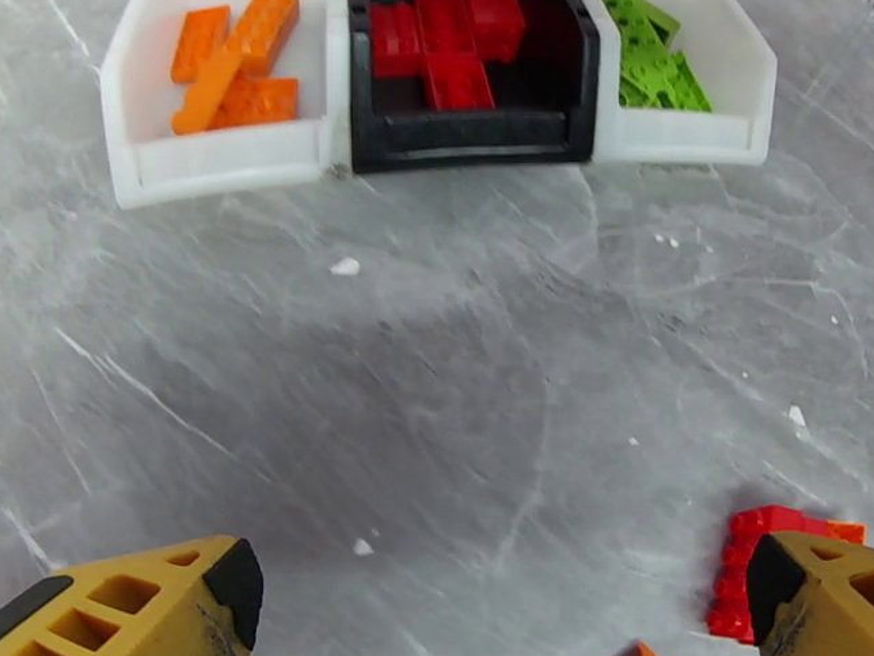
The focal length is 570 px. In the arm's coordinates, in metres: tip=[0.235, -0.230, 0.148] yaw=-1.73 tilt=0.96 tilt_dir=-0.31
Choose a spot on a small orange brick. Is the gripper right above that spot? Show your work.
Small orange brick: at (205, 26)
Going straight down, the gripper lands at: (437, 561)
Error right in the image ≈ -0.173 m
Error up in the image ≈ 0.286 m
Image right, in the arm's axes = (cos(yaw), sin(yaw)) = (cos(-1.73), sin(-1.73)) = (-0.159, -0.987)
Image up, in the arm's axes = (-sin(yaw), cos(yaw)) = (0.987, -0.159)
Move = error right × image right + error up × image up = -0.173 × (-0.159, -0.987) + 0.286 × (0.987, -0.159) = (0.310, 0.125) m
Goal = tip + move = (0.235, -0.230) + (0.310, 0.125) = (0.545, -0.105) m
Distance to move = √(0.310² + 0.125²) = 0.334 m
Lined up (within 0.02 m)? 0.334 ≥ 0.02, so no
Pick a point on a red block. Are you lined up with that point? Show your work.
Red block: at (496, 8)
Going straight down, the gripper lands at: (437, 561)
Error right in the image ≈ 0.014 m
Error up in the image ≈ 0.298 m
Image right, in the arm's axes = (cos(yaw), sin(yaw)) = (cos(-1.73), sin(-1.73)) = (-0.159, -0.987)
Image up, in the arm's axes = (-sin(yaw), cos(yaw)) = (0.987, -0.159)
Move = error right × image right + error up × image up = 0.014 × (-0.159, -0.987) + 0.298 × (0.987, -0.159) = (0.292, -0.061) m
Goal = tip + move = (0.235, -0.230) + (0.292, -0.061) = (0.527, -0.291) m
Distance to move = √(0.292² + (-0.061)²) = 0.298 m
Lined up (within 0.02 m)? 0.298 ≥ 0.02, so no
